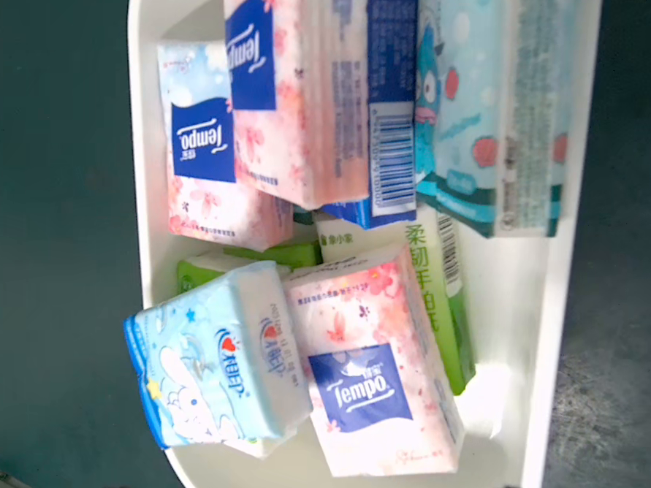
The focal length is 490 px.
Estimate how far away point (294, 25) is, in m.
0.132
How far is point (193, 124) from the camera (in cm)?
19.6
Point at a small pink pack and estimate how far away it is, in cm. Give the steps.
Location: (388, 423)
Opposite edges: (345, 260), (401, 474)
Size in the image = √((401 − 345)² + (474 − 260)²) = 221 px
Actual size ≈ 7.8 cm
Distance = focal length × actual size ÷ size in the image = 490 × 7.8 ÷ 221 = 17.3 cm
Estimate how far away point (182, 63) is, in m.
0.196
